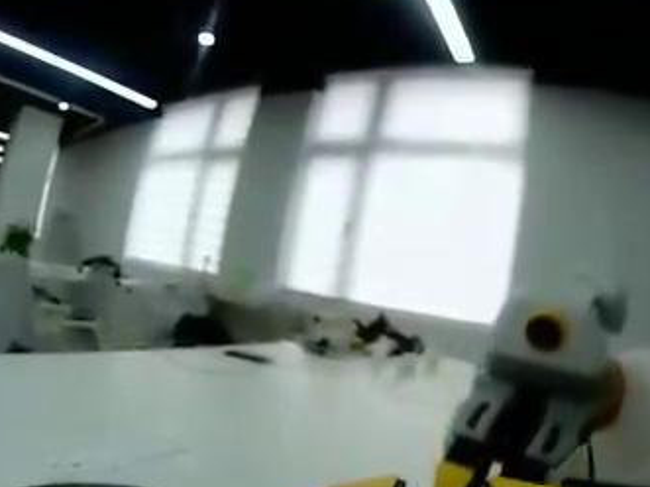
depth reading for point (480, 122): 2.51 m
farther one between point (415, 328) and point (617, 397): Point (415, 328)
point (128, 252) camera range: 4.06 m
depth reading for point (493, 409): 0.22 m
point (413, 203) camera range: 2.65 m
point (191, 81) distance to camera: 4.01 m
